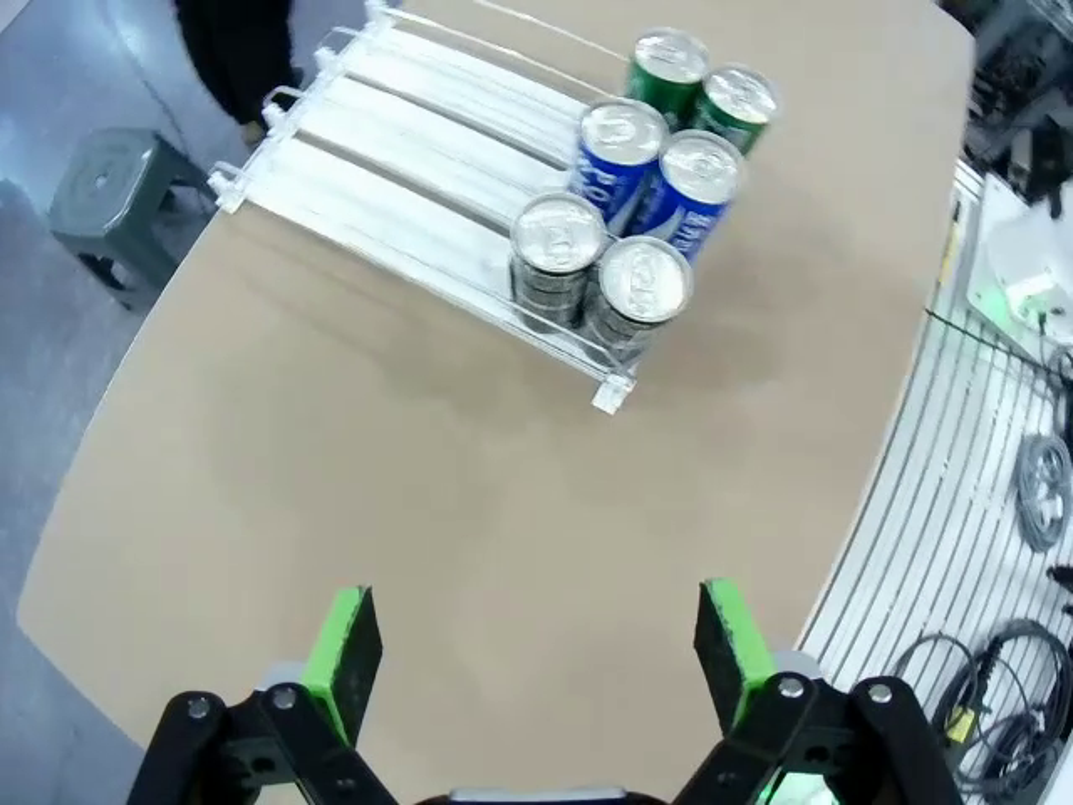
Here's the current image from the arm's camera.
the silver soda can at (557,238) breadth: 1.9 inches.
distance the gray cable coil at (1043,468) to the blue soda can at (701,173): 26.2 inches.
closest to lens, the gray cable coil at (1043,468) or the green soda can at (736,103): The green soda can.
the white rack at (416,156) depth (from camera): 18.4 inches.
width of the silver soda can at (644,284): 1.9 inches.
